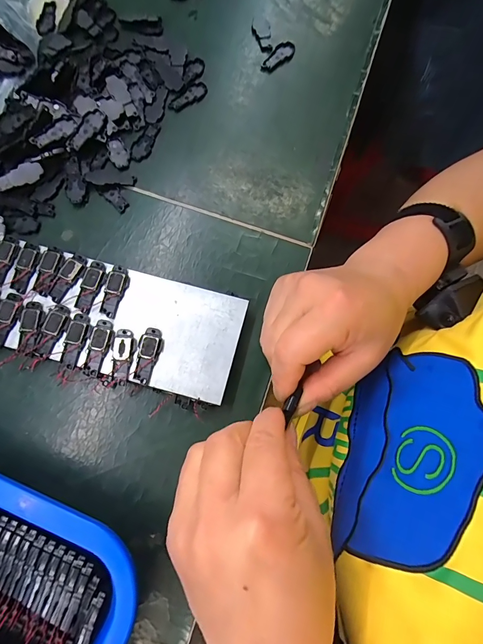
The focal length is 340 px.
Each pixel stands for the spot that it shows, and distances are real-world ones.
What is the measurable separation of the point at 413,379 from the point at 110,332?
0.686 ft

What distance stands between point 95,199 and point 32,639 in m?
0.305

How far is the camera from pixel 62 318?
245mm

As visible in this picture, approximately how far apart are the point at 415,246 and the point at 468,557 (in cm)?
18.0

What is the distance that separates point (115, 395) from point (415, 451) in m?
0.204

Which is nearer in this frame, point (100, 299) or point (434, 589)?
point (434, 589)

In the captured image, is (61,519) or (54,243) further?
(54,243)

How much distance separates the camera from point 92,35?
0.326 m

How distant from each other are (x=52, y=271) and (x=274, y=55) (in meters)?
0.292

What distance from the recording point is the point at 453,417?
0.647ft

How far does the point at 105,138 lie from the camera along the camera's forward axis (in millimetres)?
295

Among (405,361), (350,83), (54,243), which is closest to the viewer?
(405,361)

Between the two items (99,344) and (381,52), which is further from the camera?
(381,52)

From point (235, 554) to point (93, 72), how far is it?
0.385 meters

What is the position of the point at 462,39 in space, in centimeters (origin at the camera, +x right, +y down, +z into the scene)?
(29.7, -37.9, 46.0)

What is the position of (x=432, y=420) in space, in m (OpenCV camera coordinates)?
(0.113, 0.059, 0.204)

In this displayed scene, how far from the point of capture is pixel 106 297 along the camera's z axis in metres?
0.253

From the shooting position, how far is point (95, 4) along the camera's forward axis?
0.337 m

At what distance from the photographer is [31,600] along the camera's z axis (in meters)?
0.196

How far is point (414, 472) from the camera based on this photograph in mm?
197

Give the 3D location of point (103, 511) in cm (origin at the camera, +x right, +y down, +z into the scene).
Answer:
(-9.6, 13.1, 23.7)

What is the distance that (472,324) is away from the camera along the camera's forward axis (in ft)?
0.689

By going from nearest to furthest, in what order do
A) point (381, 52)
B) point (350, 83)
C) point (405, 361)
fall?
point (405, 361) < point (350, 83) < point (381, 52)
